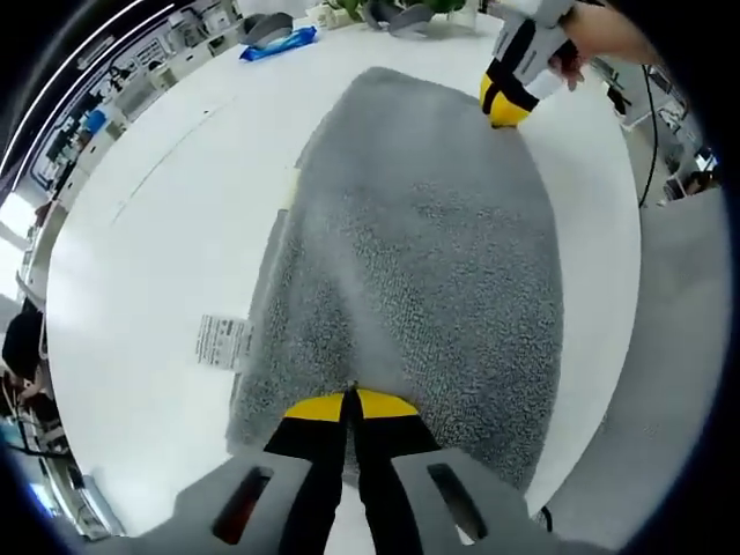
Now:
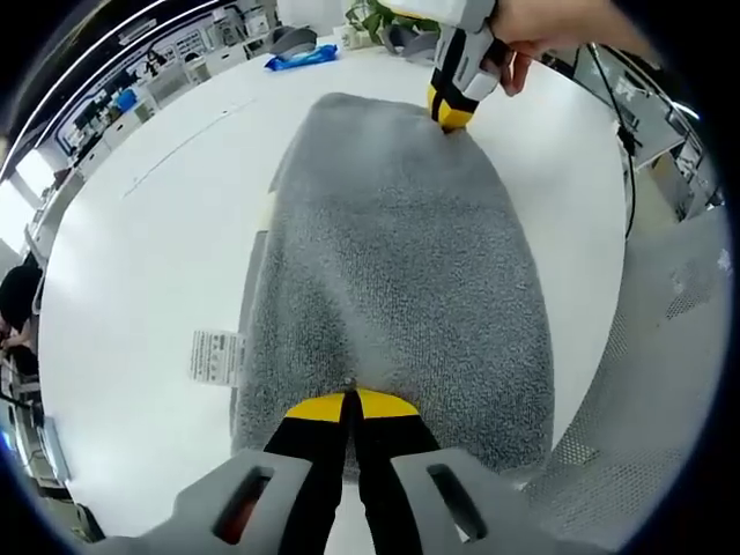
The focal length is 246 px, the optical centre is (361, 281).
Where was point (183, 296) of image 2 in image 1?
[209, 337]
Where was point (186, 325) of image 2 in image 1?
[222, 370]
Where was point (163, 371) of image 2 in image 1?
[207, 423]
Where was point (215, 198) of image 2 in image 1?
[219, 213]
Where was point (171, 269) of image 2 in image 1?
[186, 306]
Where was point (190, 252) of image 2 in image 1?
[204, 283]
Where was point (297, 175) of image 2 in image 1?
[320, 177]
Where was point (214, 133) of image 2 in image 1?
[198, 138]
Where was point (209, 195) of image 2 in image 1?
[211, 211]
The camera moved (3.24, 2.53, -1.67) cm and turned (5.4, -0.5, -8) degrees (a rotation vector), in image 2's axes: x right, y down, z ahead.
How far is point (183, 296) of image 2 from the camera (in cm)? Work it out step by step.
Same point in image 1: (209, 337)
Lens distortion: too large to triangulate
Depth ≈ 15.9 cm
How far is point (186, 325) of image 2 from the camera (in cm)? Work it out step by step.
Same point in image 1: (222, 370)
Lens distortion: too large to triangulate
Depth ≈ 14.9 cm
